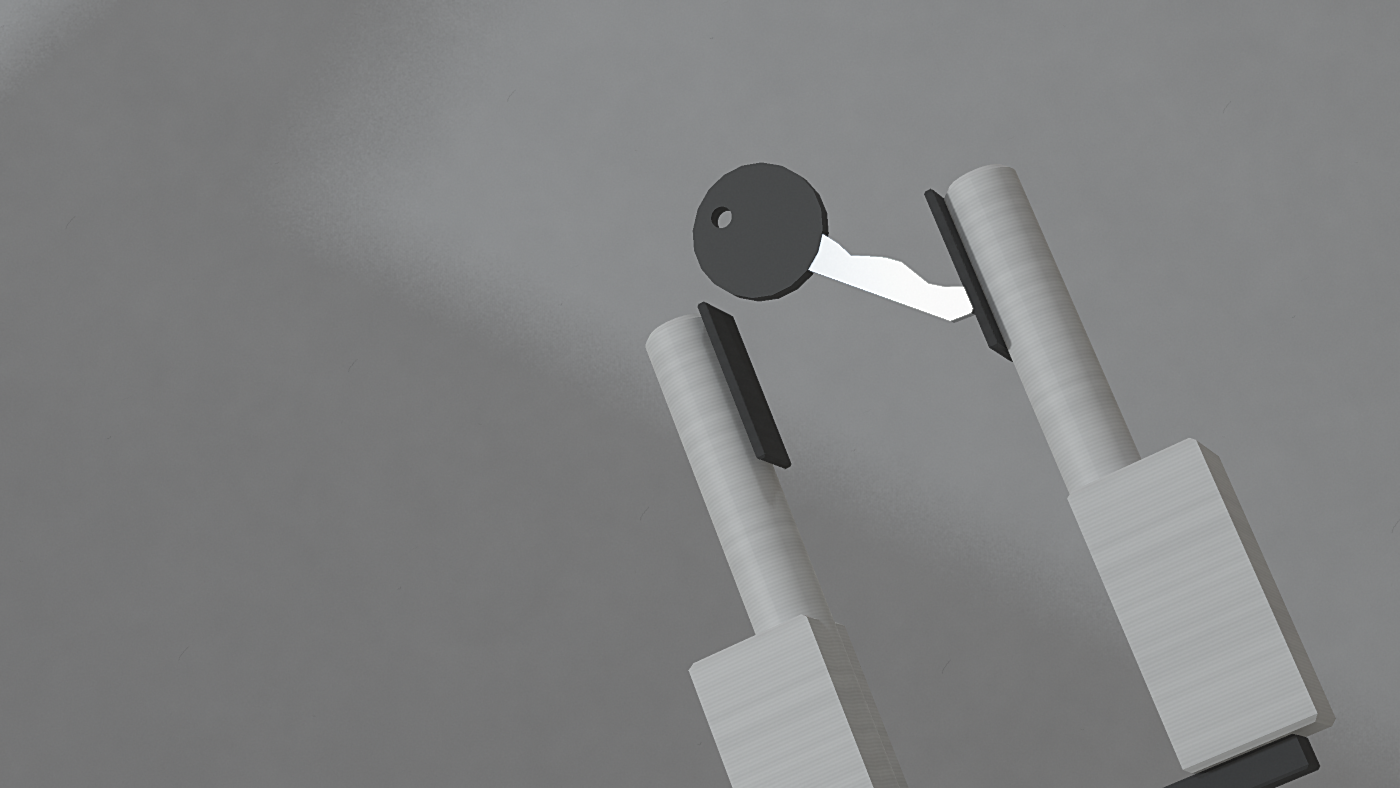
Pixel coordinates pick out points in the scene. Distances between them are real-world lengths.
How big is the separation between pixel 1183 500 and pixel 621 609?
3.467 ft

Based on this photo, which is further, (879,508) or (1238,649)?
(879,508)

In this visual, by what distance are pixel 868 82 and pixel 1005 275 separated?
113.1cm

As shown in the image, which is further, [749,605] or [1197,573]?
[749,605]

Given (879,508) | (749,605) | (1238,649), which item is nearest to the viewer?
(1238,649)

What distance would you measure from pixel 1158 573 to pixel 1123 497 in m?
0.014

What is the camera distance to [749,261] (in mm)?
482

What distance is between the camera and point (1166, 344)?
1.530 meters

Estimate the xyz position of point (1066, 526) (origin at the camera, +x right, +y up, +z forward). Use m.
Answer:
(0.205, -0.074, 1.498)

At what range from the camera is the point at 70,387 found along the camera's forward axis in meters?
1.521

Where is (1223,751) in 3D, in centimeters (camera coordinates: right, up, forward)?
(8.4, -5.8, 43.0)

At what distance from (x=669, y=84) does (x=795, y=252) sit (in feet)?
3.638

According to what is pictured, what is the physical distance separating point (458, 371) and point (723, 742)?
3.526 ft

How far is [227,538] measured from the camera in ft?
4.904

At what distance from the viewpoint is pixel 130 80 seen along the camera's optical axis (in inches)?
62.07

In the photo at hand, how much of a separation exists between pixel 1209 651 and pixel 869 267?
0.093 m

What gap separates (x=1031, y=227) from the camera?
0.462 m

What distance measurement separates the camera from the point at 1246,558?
434mm

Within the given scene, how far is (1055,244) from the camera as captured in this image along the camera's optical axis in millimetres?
1547

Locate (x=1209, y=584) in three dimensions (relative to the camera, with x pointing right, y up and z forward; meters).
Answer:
(0.083, -0.031, 0.435)

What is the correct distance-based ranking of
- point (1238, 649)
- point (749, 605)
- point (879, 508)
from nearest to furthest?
point (1238, 649) → point (749, 605) → point (879, 508)

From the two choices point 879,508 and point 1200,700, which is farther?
point 879,508

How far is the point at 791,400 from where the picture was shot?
151.9cm
